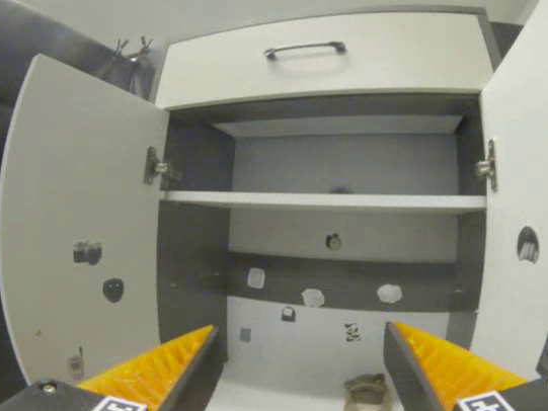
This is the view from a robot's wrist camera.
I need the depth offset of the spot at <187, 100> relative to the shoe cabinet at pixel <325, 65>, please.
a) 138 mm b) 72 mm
b
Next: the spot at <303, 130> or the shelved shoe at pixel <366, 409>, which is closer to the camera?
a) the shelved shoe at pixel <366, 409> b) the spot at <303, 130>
a
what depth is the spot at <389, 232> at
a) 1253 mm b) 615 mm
b
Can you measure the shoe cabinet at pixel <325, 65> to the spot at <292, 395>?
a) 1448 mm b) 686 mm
b
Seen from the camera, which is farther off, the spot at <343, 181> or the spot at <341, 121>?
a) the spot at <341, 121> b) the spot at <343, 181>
b
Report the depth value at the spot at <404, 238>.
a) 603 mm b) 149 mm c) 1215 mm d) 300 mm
a
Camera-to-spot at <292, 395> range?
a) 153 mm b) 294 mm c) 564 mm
c
